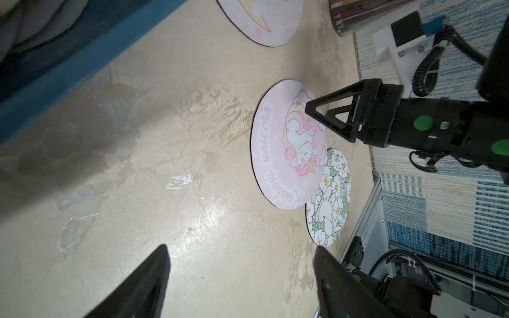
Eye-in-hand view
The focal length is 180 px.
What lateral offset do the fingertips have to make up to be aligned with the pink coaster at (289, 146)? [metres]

0.056 m right

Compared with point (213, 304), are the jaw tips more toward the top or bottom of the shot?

top

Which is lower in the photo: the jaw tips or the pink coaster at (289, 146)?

the jaw tips

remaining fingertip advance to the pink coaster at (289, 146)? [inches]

6.6 in

